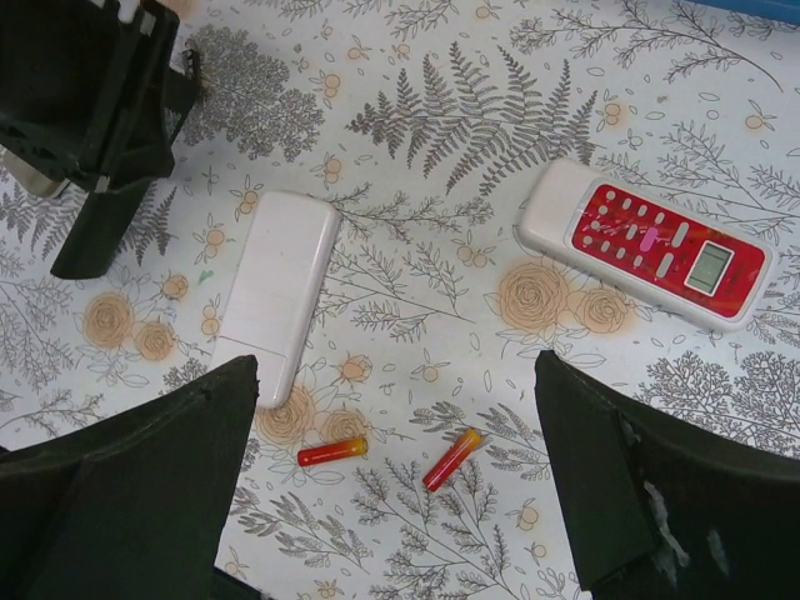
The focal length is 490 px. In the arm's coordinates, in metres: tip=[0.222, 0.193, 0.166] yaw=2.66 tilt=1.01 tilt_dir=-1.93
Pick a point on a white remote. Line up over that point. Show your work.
White remote: pixel (693, 265)
Where the gripper would land: (446, 368)
Gap right in the picture ~ 0.137 m
Gap up in the picture ~ 0.055 m
Picture right, in the arm's axes = (cos(yaw), sin(yaw)) = (cos(2.66), sin(2.66)) = (-0.886, 0.463)
Picture up, in the arm's axes = (-sin(yaw), cos(yaw)) = (-0.463, -0.886)
Move = gap right * picture right + gap up * picture up = 0.137 * (-0.886, 0.463) + 0.055 * (-0.463, -0.886) = (-0.147, 0.015) m
Target = tip + move = (0.222, 0.193) + (-0.147, 0.015) = (0.075, 0.208) m
Length of the move = sqrt((-0.147)**2 + 0.015**2) = 0.148 m
Lined up already (within 0.02 m)? 0.148 >= 0.02, so no
